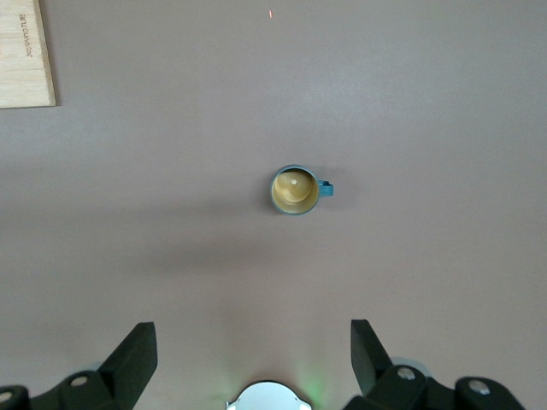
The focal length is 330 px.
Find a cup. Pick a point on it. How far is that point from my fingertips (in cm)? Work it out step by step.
Where the fingertips would meet: at (253, 326), depth ~ 16.4 cm
Cup: at (297, 191), depth ~ 63.6 cm
Forward = object depth - fingertip depth = 63.6 - 16.4 = 47.2 cm
Right of the fingertips ~ 5.2 cm
Down from the fingertips ~ -8.8 cm
Straight-line distance = sqrt(forward**2 + right**2 + down**2) = sqrt(47.2**2 + 5.2**2 + (-8.8)**2) = 48.3 cm
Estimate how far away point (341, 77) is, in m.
0.59
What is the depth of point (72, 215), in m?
0.67
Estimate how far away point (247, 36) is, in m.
0.59
